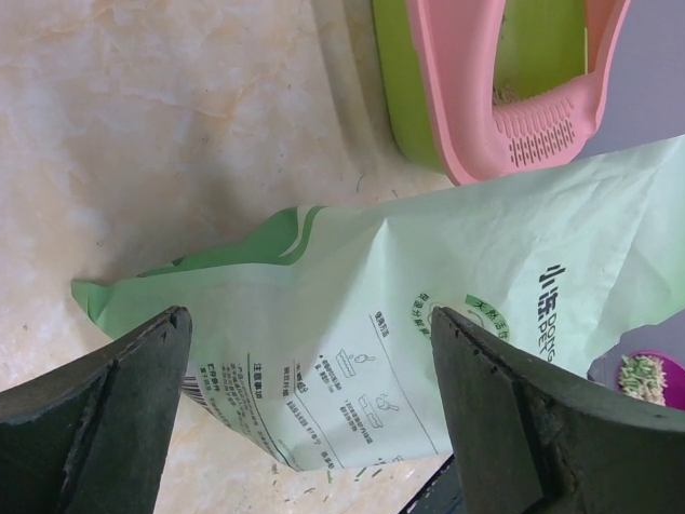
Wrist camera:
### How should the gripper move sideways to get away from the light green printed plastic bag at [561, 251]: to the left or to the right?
Left

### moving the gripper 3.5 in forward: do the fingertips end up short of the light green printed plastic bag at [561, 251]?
No

